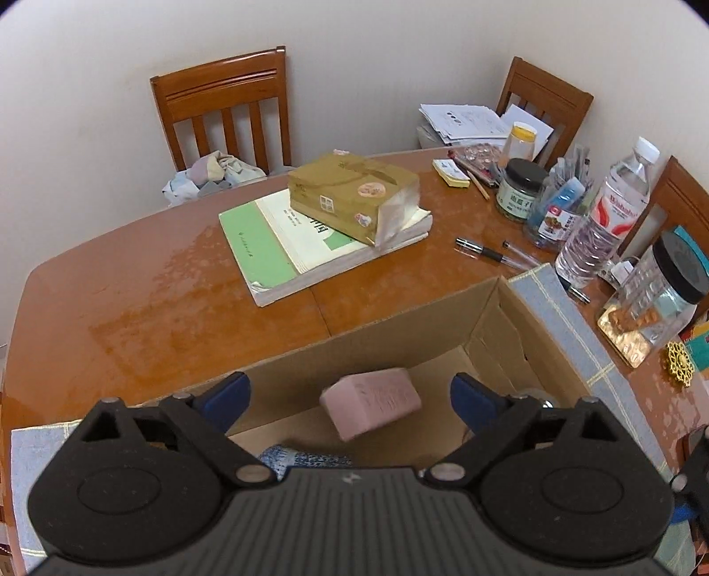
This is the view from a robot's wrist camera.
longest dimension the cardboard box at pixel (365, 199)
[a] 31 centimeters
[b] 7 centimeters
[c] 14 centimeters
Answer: c
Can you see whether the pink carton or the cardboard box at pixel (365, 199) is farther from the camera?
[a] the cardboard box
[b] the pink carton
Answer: a
